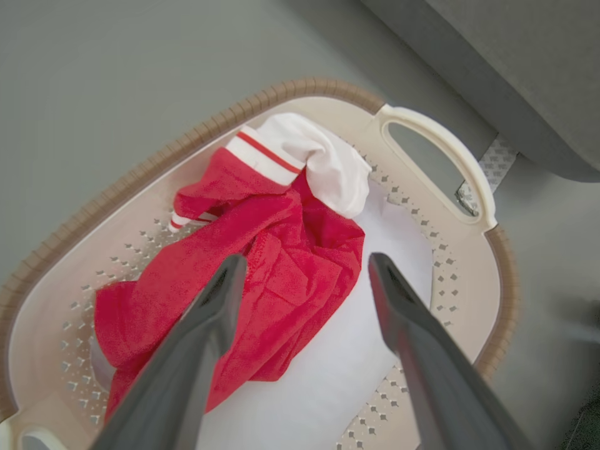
**Question:** Check which of the spot at pixel x=316, y=377 and the red clothing at x=287, y=294 is farther from the camera.
A) the spot at pixel x=316, y=377 B) the red clothing at x=287, y=294
**Answer:** A

**Question:** Is the spot at pixel x=343, y=278 at less than 20 in from the camera?
A) No B) Yes
**Answer:** B

**Question:** How far away does the spot at pixel x=467, y=299 sit from the point where this was shot?
A) 9.1 in B) 19.9 in
**Answer:** A

**Question:** Estimate the camera's range to the spot at pixel x=155, y=77.
A) 15.0 in B) 21.2 in
**Answer:** A

**Question:** How far from the camera would you say the spot at pixel x=34, y=405 is?
A) 10.2 in B) 6.2 in
**Answer:** B

**Question:** closest to cam between the spot at pixel x=61, y=24 and the spot at pixel x=527, y=61?
A) the spot at pixel x=527, y=61 B) the spot at pixel x=61, y=24
**Answer:** A

